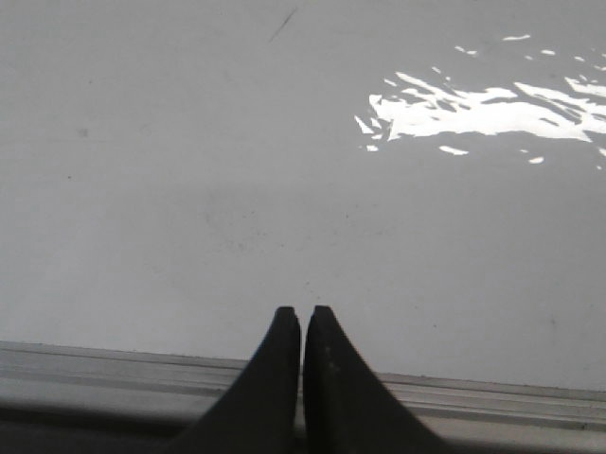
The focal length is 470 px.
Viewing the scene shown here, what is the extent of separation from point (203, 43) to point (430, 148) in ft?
0.329

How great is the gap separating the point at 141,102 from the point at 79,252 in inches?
2.47

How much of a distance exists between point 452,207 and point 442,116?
0.035m

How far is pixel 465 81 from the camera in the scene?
0.176 metres

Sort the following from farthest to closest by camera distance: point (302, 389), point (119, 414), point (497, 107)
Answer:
point (497, 107) > point (119, 414) > point (302, 389)

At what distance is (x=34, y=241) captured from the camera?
0.578 feet

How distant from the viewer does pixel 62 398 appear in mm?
148

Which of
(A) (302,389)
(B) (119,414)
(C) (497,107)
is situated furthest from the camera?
(C) (497,107)

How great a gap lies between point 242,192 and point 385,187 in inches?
2.08

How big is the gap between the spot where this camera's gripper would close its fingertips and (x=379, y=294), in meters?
0.052

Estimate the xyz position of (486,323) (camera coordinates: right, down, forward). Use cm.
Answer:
(6.0, 3.8, 15.5)

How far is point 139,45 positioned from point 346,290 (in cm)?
13.0

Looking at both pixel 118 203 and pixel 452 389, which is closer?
pixel 452 389

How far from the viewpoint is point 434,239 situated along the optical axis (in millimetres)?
164

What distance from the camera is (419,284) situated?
160 millimetres

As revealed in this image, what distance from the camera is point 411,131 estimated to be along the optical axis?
0.174m

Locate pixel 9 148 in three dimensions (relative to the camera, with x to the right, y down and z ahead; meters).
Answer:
(-0.117, -0.024, 0.187)

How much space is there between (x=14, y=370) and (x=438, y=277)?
147 millimetres

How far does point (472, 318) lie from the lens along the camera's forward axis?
15.6cm

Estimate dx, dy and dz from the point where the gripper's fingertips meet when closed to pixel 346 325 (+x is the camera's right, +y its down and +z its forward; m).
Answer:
(0.015, 0.007, 0.042)

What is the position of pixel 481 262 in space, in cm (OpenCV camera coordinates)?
(6.1, 1.8, 16.0)

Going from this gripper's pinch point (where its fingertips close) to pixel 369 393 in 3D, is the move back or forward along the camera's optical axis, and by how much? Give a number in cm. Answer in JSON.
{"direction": "back", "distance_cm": 4.0}

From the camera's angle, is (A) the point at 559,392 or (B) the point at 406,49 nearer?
(A) the point at 559,392

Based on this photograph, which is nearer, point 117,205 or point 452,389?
point 452,389

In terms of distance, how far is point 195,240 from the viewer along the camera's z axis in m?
0.172

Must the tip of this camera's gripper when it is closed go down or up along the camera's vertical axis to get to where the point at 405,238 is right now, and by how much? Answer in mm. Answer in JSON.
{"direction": "up", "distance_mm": 22}

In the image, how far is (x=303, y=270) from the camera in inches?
6.52
